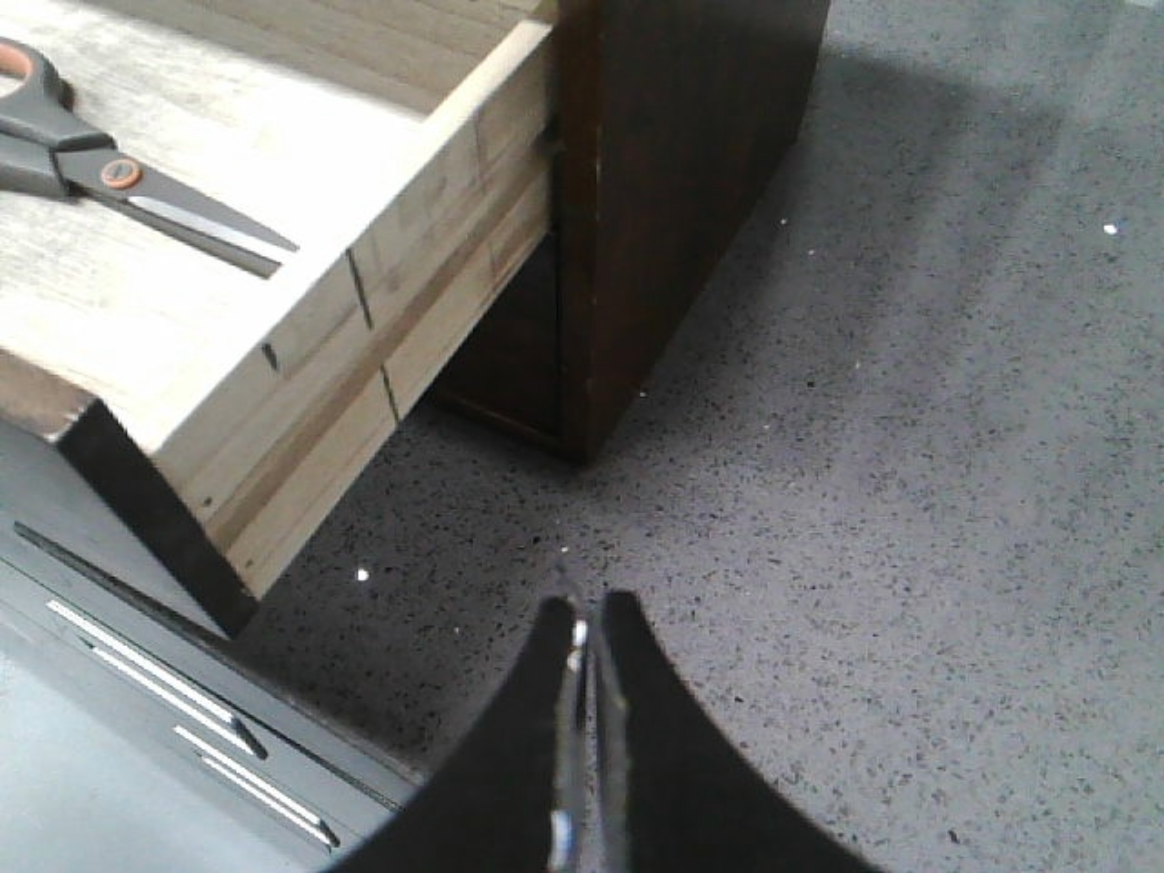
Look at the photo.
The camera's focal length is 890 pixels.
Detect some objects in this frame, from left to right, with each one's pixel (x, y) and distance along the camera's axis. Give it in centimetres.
gray scissors: [46, 150], 26.1 cm
wooden drawer: [239, 413], 16.5 cm
dark brown wooden cabinet: [675, 117], 27.5 cm

